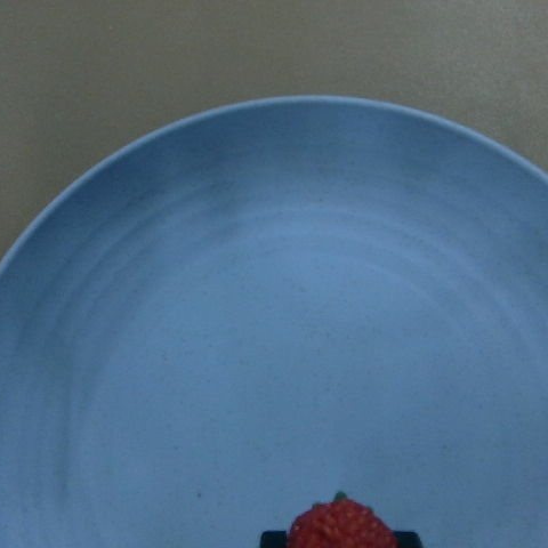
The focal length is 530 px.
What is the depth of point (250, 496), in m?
0.17
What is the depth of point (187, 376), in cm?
17.9
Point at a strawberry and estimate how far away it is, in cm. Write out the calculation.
Position in the image: (339, 524)
Edges: (295, 520), (381, 520)
Apparent size = 381 − 295 = 86 px
Actual size ≈ 2.2 cm
Distance from the camera = focal length × actual size / apparent size = 530 × 2.2 / 86 = 13.6 cm
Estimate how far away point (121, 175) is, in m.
0.17
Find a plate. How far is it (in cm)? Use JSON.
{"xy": [296, 299], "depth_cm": 18.1}
